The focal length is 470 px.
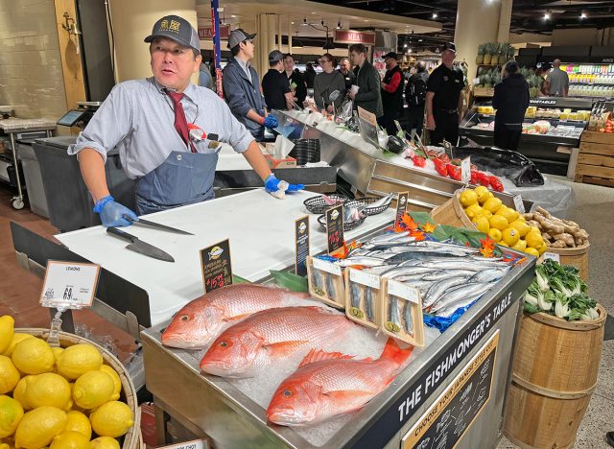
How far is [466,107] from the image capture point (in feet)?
33.5

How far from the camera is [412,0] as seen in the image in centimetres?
1853

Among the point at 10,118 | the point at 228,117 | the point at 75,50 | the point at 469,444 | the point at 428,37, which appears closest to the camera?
the point at 469,444

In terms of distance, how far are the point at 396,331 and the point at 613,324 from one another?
3045mm

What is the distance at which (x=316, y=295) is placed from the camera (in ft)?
4.78

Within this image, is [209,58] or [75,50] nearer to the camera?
[75,50]

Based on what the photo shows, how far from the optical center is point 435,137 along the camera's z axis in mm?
7941

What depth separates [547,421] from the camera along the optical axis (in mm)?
2320

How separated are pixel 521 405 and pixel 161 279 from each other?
1871 millimetres

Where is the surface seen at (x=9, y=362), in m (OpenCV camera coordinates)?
(-0.72, 0.33, 1.14)

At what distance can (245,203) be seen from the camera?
2.57 meters

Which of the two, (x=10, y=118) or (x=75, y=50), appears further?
(x=10, y=118)

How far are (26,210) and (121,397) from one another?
20.2 ft

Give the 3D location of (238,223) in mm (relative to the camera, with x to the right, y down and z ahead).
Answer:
(-326, -7, 2242)

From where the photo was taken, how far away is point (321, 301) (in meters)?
1.46

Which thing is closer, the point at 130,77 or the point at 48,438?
the point at 48,438

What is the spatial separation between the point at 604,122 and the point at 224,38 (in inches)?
624

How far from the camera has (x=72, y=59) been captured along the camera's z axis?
6219 mm

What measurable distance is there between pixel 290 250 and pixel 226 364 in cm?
87

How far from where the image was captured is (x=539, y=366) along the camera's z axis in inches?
88.8

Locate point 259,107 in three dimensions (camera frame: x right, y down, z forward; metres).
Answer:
(-0.55, -1.35, 5.47)

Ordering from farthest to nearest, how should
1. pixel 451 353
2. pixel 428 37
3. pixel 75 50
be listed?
1. pixel 428 37
2. pixel 75 50
3. pixel 451 353

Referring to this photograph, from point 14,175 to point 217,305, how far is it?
6.33 metres
